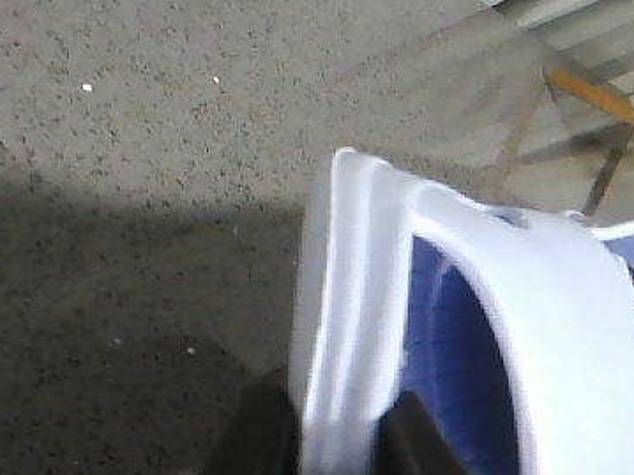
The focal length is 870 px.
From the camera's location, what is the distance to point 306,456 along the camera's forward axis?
0.319 feet

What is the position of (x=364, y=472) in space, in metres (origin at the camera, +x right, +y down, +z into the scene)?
(0.005, 0.026, 0.097)

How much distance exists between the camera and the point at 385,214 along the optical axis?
121mm

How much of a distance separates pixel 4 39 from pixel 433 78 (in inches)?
16.41

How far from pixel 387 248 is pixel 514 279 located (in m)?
0.03

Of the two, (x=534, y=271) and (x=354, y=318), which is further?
(x=534, y=271)

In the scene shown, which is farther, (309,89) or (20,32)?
(309,89)

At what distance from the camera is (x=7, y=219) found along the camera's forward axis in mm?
279

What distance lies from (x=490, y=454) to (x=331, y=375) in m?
0.06

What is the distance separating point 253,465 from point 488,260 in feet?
0.19

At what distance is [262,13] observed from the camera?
46.1 cm

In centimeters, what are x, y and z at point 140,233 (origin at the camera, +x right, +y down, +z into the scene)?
(-6.6, -0.1, 32.9)

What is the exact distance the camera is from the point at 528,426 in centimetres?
12.8

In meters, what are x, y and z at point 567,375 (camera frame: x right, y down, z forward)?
(0.039, 0.021, 0.136)

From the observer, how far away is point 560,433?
0.431 ft

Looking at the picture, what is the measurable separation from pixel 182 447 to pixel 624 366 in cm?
20.3

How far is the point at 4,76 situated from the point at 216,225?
0.11 m

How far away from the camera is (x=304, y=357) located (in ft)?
0.34

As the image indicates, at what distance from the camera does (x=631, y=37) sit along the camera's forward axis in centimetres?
107.7

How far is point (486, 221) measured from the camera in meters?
0.14

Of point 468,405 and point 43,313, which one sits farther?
point 43,313

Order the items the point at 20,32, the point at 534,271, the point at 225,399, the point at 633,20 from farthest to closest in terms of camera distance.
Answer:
the point at 633,20, the point at 225,399, the point at 20,32, the point at 534,271

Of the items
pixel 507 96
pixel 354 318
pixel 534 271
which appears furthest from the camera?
pixel 507 96
